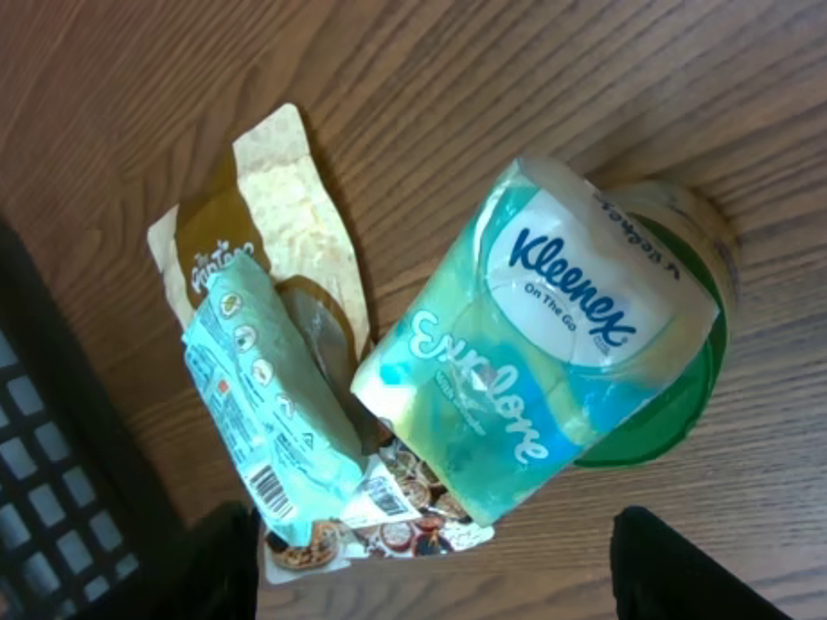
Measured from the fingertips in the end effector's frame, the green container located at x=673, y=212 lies 61 mm right, 32 mm up and 86 mm forward.
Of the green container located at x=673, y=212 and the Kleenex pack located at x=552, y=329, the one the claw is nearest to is the Kleenex pack.
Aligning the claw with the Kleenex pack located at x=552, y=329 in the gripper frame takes 21 mm right and 21 mm up.
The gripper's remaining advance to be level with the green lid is 47 mm.
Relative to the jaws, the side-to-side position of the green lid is 51 mm right.
